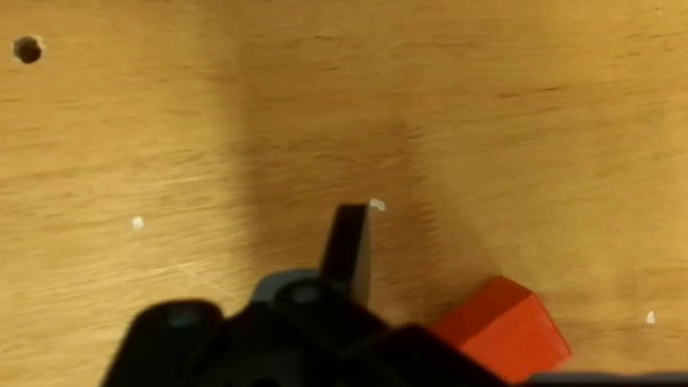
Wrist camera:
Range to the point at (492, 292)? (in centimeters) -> 23.6 cm
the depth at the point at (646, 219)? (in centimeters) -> 24.8 cm
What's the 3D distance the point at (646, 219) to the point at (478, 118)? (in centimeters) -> 7.9 cm
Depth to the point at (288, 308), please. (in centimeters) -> 11.3 cm
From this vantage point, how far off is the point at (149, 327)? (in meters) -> 0.109 m
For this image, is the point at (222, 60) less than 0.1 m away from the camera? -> no
